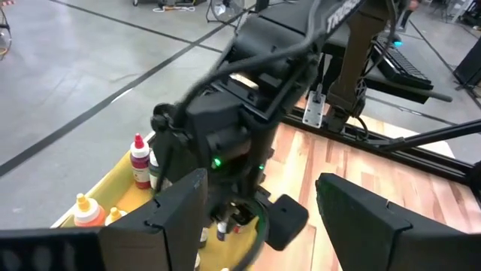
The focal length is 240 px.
sideways + vertical offset from gripper axis to the bottle at pixel (89, 211)
Jog 8.0 inches to the left and 5.4 inches down.

what's the forward distance to the bottle at pixel (89, 211) from the fingertips along the approach axis
6.2 inches forward.

